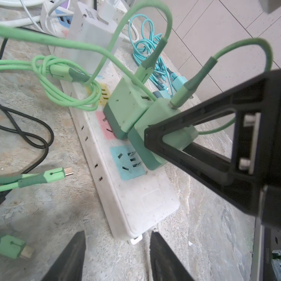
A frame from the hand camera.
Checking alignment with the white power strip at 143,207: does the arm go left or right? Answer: I'm going with right.
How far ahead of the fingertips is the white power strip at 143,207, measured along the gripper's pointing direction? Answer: 0.042 m or so.
